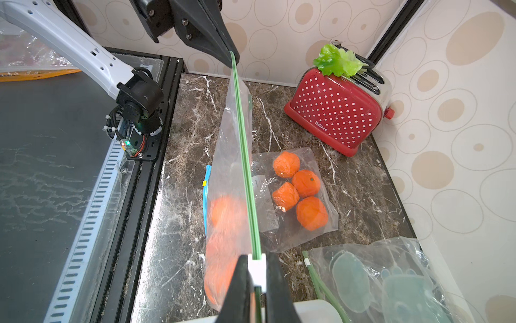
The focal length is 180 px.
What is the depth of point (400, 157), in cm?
61.6
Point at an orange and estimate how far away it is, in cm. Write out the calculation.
Pixel: (310, 210)
Opposite edges: (297, 219), (325, 207)
Apparent span = sqrt((325 - 297)^2 + (219 - 207)^2) = 30 px
Real span: about 7.1 cm
Depth = focal length * real span / apparent span = 180 * 7.1 / 30 = 42.6 cm
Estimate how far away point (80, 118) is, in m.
0.485
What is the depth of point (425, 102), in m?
0.546
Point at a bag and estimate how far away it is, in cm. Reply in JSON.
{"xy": [291, 232], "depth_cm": 45.5}
